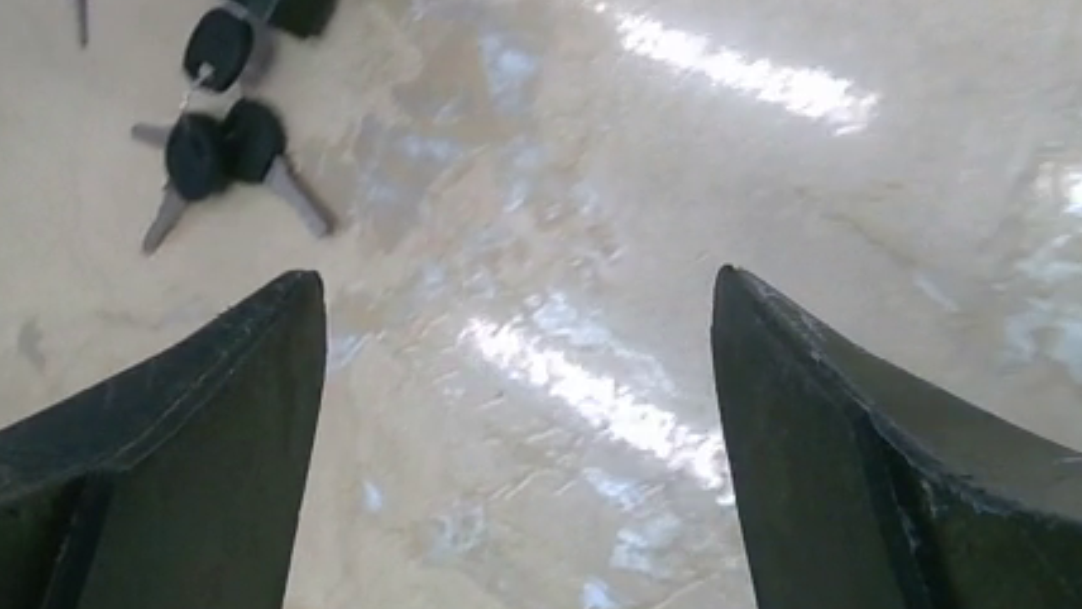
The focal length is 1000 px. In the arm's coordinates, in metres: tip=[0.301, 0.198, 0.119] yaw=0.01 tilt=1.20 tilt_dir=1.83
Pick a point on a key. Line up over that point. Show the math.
Key: at (254, 130)
Going straight down, the gripper lands at: (761, 338)
Error right in the image ≈ -0.164 m
Error up in the image ≈ 0.075 m
Image right, in the arm's axes = (cos(yaw), sin(yaw)) = (cos(0.01), sin(0.01)) = (1.000, 0.010)
Image up, in the arm's axes = (-sin(yaw), cos(yaw)) = (-0.010, 1.000)
Move = error right · image right + error up · image up = -0.164 · (1.000, 0.010) + 0.075 · (-0.010, 1.000) = (-0.165, 0.073) m
Target = tip + move = (0.301, 0.198) + (-0.165, 0.073) = (0.136, 0.271) m
Distance to move = √((-0.165)² + 0.073²) = 0.180 m
Lined up before moving (within 0.02 m)? 0.180 ≥ 0.02, so no
